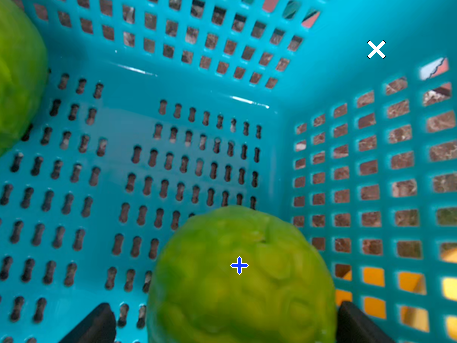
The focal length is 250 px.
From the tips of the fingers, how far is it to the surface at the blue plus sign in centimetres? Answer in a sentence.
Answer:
The separation between the fingertips and the surface at the blue plus sign measures 2.8 centimetres.
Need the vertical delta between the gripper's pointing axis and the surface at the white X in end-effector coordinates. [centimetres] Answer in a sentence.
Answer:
Seen from the wrist camera, the surface at the white X sits off the gripper axis vertically, at 8.2 centimetres up.
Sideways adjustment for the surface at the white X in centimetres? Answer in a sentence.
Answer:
Lining my fingers up with the surface at the white X takes a sideways move of 6.9 centimetres to the right.
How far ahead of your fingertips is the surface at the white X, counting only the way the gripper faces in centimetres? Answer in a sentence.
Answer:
Counting only the direction the gripper points, the surface at the white X is ahead of the jaw tips by 6.2 centimetres.
